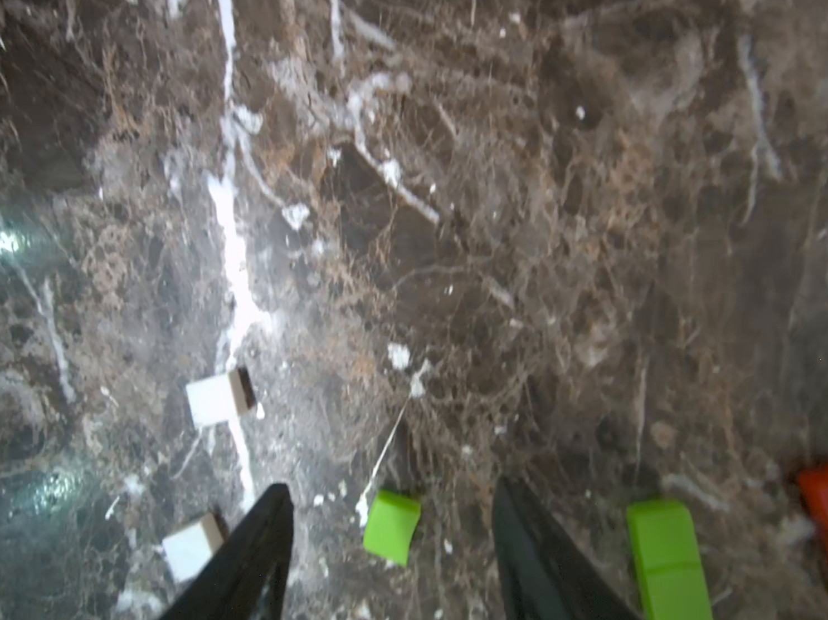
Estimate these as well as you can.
The green cap at (392, 525) sits 2 inches from the gripper's fingertips.
